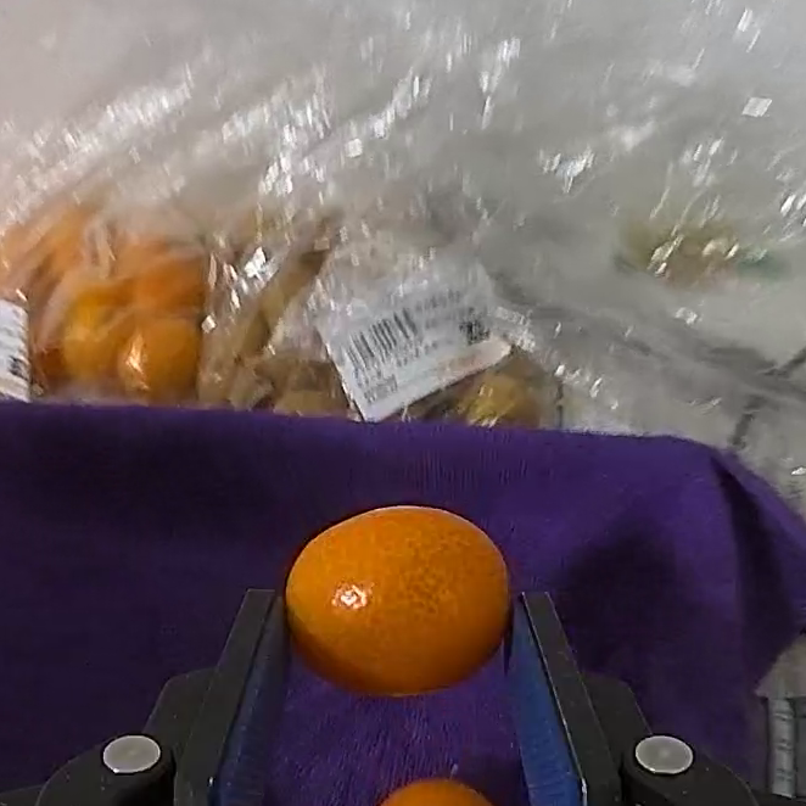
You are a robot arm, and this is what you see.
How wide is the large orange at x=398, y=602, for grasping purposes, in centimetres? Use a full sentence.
From the image, the width of the large orange at x=398, y=602 is estimated at 3.4 cm.

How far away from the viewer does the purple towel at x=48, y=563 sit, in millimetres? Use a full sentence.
Along the camera's viewing axis, the purple towel at x=48, y=563 is 224 mm out.

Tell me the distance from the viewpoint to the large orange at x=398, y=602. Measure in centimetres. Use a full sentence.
Looking through the camera, the large orange at x=398, y=602 is about 10.7 cm away.

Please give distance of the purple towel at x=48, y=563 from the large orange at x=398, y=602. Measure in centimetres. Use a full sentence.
Going straight from the purple towel at x=48, y=563 to the large orange at x=398, y=602 covers 16.5 cm.

